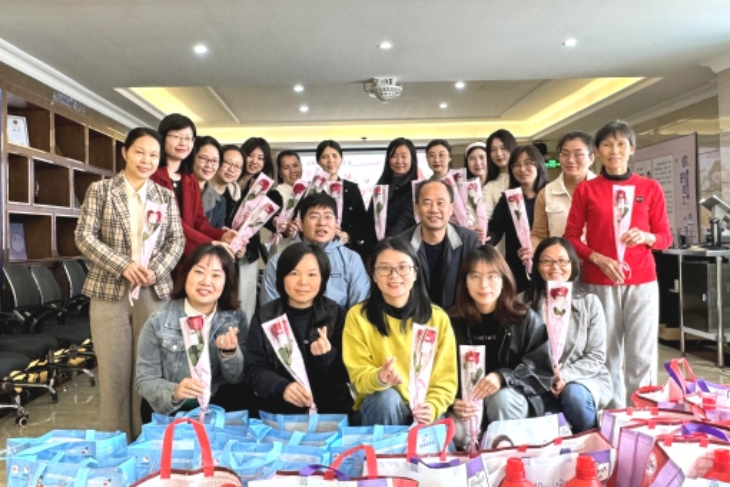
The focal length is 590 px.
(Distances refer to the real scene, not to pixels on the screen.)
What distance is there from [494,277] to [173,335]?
118 cm

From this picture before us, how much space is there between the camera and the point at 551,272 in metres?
2.35

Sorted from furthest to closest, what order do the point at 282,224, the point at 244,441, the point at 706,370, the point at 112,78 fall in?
the point at 112,78
the point at 706,370
the point at 282,224
the point at 244,441

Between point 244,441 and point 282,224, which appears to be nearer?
point 244,441

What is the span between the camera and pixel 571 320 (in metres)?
2.37

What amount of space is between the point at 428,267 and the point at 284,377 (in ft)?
2.93

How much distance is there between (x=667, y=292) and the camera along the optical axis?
19.6 feet

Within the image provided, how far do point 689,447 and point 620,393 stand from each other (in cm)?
118

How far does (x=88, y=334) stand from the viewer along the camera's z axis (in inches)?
179

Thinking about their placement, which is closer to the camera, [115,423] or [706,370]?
[115,423]

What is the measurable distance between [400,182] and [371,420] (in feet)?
6.16

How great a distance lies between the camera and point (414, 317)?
204 centimetres

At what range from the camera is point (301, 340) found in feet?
7.15

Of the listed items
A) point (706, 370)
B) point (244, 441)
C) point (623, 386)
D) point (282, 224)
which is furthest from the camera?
point (706, 370)

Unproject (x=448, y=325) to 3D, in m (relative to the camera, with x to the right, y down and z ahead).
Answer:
(0.29, 0.29, 2.08)

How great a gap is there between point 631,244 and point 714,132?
5.10m

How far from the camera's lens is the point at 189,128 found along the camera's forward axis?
9.33 feet

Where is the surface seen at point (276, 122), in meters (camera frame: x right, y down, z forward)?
(-1.42, -1.95, 9.62)

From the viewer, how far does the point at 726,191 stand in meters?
5.83

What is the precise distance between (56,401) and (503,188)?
345 cm

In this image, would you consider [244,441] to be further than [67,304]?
No

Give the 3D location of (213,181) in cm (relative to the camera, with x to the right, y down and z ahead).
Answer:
(-87, -36, 344)

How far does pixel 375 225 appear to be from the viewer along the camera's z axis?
11.2ft
